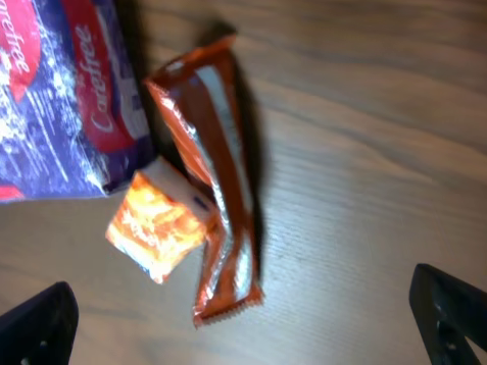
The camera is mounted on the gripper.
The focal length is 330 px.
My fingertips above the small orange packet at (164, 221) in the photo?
No.
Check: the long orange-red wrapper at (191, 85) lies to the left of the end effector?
Yes.
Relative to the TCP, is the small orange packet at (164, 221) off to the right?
No.
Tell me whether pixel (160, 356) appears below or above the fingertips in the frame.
Below.
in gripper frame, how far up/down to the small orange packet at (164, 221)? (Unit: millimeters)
31 millimeters down.
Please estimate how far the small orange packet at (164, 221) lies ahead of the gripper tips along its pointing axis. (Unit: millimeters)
94 millimeters.
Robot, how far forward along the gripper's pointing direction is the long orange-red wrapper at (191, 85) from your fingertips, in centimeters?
9.6 centimeters.
